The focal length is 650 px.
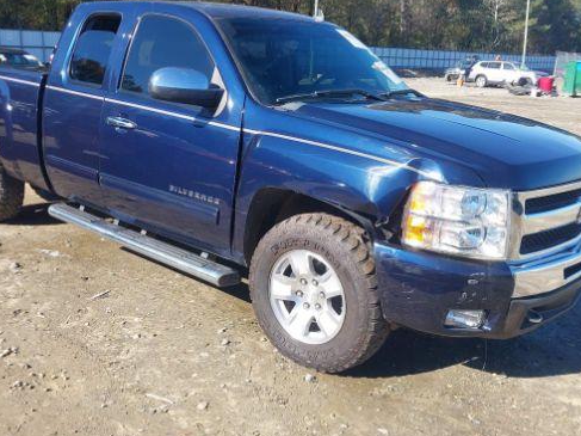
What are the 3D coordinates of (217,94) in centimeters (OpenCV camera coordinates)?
(-44, -74, 388)

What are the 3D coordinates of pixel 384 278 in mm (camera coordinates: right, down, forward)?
(469, 303, 3241)

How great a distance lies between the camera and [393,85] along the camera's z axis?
470cm

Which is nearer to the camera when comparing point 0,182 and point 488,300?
point 488,300

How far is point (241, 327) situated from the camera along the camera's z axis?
4.20 metres

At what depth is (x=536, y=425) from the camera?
3.28 m

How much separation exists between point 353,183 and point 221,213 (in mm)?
993

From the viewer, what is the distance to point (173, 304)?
178 inches

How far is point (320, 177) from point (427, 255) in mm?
688

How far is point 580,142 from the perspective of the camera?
398 cm

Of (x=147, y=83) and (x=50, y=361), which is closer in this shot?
(x=50, y=361)

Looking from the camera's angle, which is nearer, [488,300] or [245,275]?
[488,300]

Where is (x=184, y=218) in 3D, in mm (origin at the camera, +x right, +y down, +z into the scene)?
(-682, 0, 4167)

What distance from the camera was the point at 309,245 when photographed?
3.51m

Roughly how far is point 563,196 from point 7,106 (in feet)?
14.3

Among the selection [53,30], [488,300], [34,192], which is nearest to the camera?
[488,300]

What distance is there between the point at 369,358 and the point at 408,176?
114 cm

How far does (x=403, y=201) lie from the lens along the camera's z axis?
3.18 meters

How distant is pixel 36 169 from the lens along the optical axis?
5313mm

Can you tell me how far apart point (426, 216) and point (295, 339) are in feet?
3.60

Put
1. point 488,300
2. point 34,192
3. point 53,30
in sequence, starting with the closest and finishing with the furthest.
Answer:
point 488,300 → point 34,192 → point 53,30

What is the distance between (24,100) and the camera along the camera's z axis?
5234 mm

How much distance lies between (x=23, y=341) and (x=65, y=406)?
84cm
